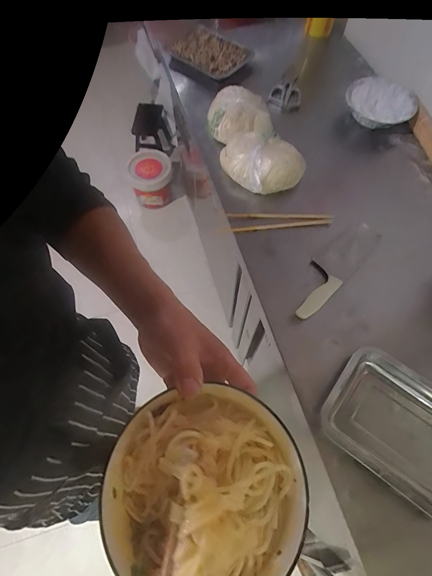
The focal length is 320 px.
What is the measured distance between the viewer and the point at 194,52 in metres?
0.925

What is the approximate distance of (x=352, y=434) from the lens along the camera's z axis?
0.547 meters

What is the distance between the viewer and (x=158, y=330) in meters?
0.314

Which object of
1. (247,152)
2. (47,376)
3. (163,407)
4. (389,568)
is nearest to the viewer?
(163,407)

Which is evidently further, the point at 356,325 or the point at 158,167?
the point at 158,167

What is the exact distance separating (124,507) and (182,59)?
40.96 inches

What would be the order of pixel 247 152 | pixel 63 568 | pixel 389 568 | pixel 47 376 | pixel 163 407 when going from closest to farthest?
pixel 163 407
pixel 47 376
pixel 389 568
pixel 247 152
pixel 63 568

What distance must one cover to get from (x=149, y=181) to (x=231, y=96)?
0.817 m

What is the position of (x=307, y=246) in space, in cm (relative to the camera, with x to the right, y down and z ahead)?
(19.6, -8.9, 69.0)

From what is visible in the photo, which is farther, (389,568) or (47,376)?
(389,568)

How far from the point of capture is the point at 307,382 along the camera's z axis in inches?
26.86

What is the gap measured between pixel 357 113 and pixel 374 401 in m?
0.648

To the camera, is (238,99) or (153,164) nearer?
(238,99)

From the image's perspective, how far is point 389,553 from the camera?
20.34 inches

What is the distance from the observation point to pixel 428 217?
2.896 ft

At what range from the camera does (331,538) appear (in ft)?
2.414

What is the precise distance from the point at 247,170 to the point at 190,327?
50.7cm

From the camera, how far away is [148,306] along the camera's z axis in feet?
1.118

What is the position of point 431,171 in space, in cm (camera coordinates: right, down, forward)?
(52.3, -28.2, 78.3)

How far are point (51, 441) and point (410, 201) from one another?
0.989m

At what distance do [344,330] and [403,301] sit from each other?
0.318 metres

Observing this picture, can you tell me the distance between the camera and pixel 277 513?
0.788 feet

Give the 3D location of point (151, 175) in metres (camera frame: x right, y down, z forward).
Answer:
(-0.305, -0.533, 1.538)
